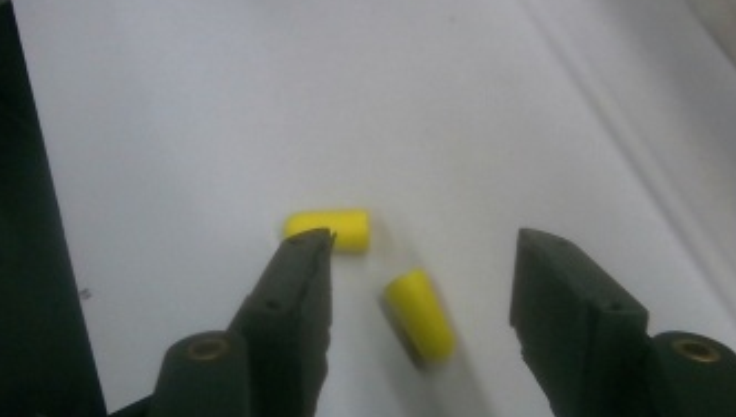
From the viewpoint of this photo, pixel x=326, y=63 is 17.1cm away.
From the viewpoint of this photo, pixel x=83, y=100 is 16.5cm away.
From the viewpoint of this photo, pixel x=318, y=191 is 15.4cm away.
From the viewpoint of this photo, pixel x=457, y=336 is 13.8cm away.
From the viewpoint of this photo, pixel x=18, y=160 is 18.7cm away.
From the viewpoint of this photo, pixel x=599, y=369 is 6.9cm away.
